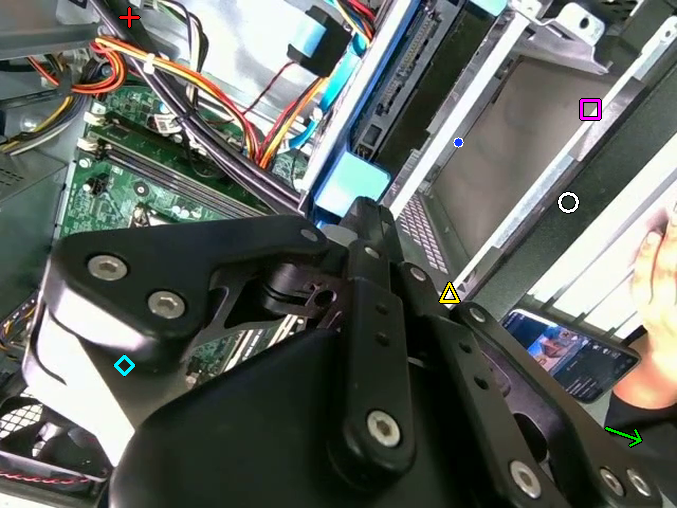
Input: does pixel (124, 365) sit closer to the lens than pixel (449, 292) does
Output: Yes.
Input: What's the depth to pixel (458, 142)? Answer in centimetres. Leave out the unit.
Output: 31.2
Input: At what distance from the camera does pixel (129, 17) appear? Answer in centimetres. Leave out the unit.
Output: 19.4
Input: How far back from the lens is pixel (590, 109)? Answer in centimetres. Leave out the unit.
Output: 17.7
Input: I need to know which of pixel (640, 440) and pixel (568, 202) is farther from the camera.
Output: pixel (640, 440)
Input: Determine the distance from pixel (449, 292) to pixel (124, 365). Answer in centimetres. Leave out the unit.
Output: 14.4
